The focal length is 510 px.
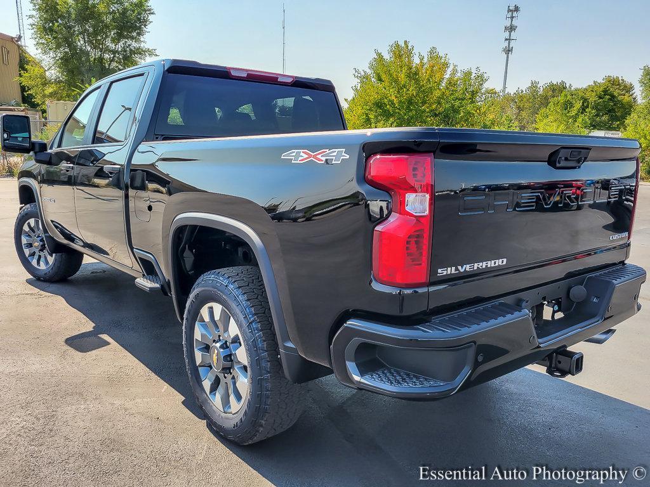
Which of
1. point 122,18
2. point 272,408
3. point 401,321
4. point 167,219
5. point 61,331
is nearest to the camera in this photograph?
point 401,321

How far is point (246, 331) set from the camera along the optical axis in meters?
2.39

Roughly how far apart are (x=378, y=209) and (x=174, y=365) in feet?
7.83

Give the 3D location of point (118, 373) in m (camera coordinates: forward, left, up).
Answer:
(3.47, 1.41, -0.89)

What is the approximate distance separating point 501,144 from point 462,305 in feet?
2.19

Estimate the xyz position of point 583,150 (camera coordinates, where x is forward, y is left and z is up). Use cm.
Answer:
(240, -121, 44)

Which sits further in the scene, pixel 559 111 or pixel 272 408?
pixel 559 111

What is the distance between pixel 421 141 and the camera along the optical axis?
1.82 metres

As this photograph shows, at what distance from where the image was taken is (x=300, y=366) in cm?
227

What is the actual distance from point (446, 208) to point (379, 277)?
363 millimetres

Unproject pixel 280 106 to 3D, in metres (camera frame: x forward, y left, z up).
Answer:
(4.05, 0.35, 1.09)

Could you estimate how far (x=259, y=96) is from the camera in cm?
393

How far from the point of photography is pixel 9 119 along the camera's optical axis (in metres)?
4.48

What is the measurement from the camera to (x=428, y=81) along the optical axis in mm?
13047

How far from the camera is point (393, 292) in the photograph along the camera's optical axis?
6.16ft

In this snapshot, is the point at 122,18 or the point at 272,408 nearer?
the point at 272,408

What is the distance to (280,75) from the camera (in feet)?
13.2

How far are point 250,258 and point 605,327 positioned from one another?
6.37 ft

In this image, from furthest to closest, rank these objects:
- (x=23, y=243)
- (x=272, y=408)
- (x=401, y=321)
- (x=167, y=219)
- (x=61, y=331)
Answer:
(x=23, y=243), (x=61, y=331), (x=167, y=219), (x=272, y=408), (x=401, y=321)

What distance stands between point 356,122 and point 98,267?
29.3 feet

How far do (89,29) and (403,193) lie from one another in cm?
3934

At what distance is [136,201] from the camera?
11.0 ft

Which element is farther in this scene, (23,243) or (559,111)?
(559,111)
